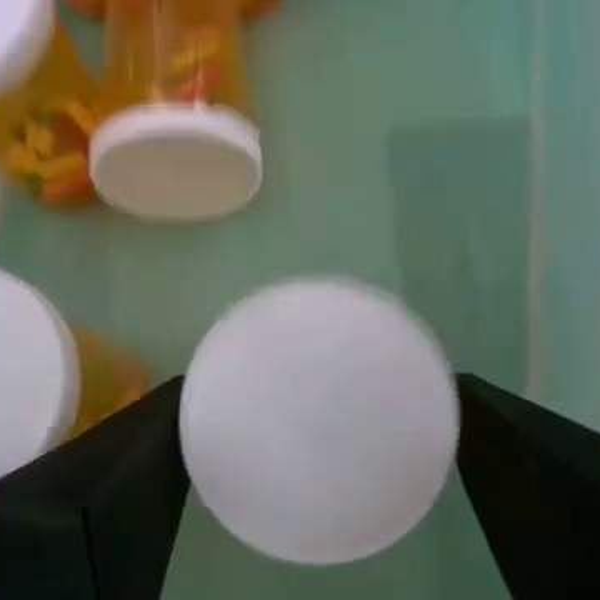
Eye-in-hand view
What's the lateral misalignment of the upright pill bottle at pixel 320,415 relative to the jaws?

That's 0.3 cm left.

